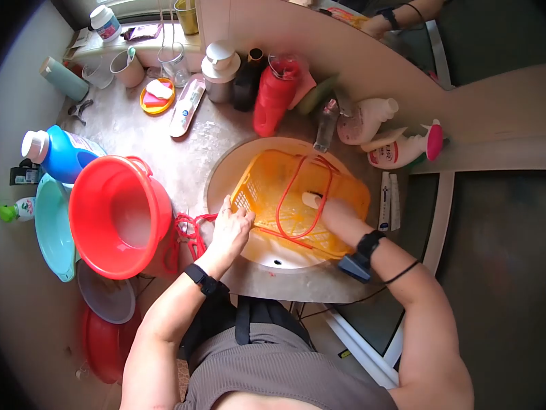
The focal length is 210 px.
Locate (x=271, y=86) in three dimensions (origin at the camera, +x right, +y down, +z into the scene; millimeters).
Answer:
(-5, -206, 325)

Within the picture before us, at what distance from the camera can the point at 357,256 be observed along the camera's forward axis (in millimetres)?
379

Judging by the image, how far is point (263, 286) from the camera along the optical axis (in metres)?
0.525

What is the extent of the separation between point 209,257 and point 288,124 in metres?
0.381

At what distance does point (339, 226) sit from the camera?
42.7 centimetres

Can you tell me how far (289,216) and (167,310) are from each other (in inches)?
17.16

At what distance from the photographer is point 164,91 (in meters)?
0.415

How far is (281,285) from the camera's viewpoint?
1.755 feet

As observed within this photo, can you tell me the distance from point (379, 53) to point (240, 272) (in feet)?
2.013

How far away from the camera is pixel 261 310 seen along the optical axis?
0.498 metres

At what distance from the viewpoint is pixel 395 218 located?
0.582 meters

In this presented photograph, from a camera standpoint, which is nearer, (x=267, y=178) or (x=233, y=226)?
(x=233, y=226)

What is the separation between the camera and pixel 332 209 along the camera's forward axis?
44.8 cm

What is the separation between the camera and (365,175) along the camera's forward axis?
1.904 feet

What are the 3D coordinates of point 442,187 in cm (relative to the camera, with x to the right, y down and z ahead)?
(49.1, -5.4, 46.7)

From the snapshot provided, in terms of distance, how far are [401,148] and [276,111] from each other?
304 millimetres

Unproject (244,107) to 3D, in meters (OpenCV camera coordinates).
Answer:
(-0.072, -0.233, 0.466)

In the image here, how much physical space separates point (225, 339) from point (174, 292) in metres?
0.157

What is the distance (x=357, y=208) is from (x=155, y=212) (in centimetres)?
46.4
